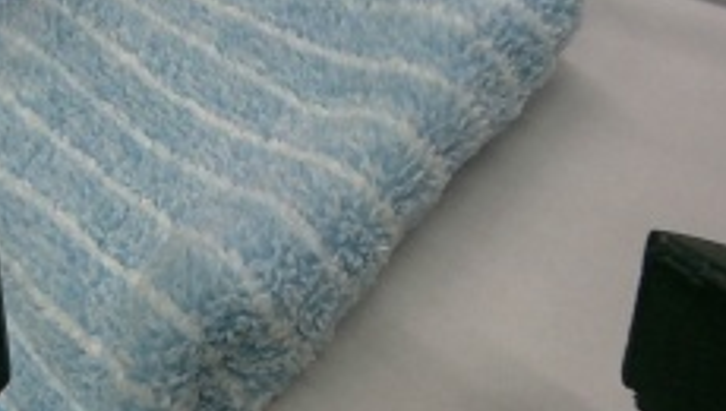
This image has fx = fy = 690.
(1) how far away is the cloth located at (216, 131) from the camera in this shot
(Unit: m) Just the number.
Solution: 0.152
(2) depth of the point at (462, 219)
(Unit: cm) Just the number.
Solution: 15.6
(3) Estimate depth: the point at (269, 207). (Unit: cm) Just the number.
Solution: 13.4
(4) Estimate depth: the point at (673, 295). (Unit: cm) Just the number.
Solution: 8.9
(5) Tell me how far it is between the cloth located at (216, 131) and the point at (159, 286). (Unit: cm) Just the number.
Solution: 4.3
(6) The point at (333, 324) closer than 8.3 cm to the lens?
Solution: no
